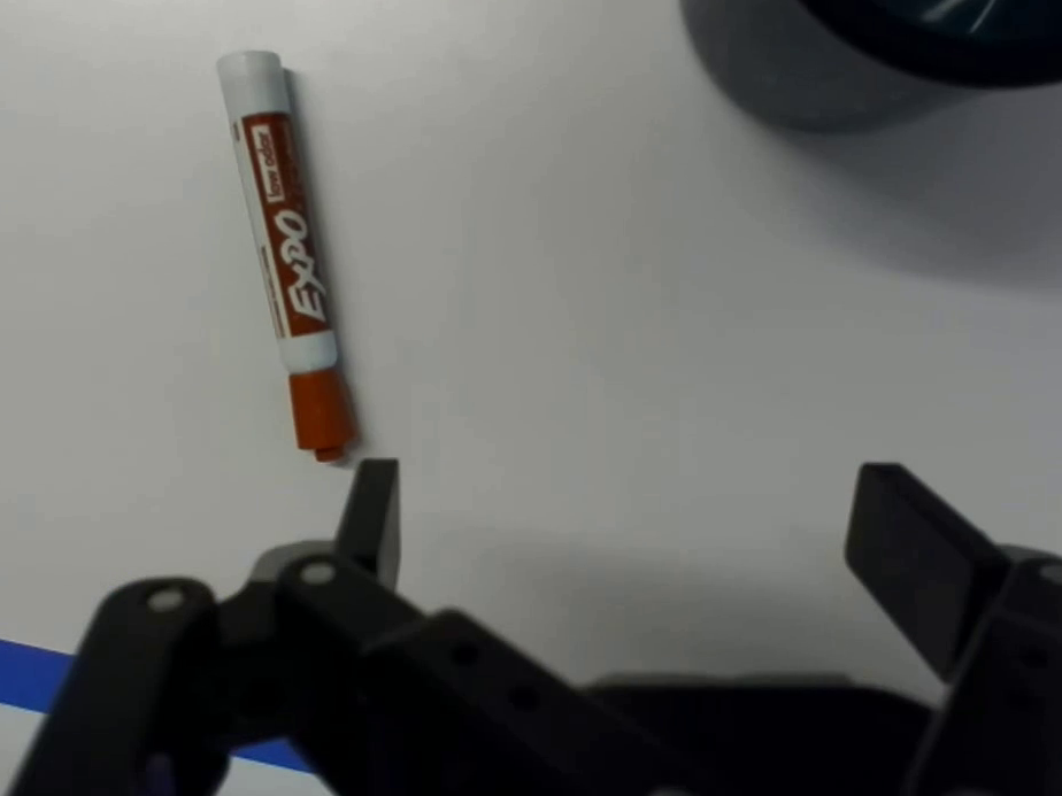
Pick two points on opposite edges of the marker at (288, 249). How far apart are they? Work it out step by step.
Actual size ≈ 12.2 cm
Opposite edges: (249, 50), (331, 461)
Size in the image = √((331 - 249)² + (461 - 50)²) = 419 px
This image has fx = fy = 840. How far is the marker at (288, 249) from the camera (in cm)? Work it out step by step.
Depth = focal length · actual size / size in the image = 840 · 12.2 / 419 = 24.5 cm
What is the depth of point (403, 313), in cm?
25.9
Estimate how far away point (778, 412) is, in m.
0.254
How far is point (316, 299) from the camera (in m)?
0.248
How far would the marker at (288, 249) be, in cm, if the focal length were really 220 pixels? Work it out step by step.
Depth = focal length · actual size / size in the image = 220 · 12.2 / 419 = 6.4 cm
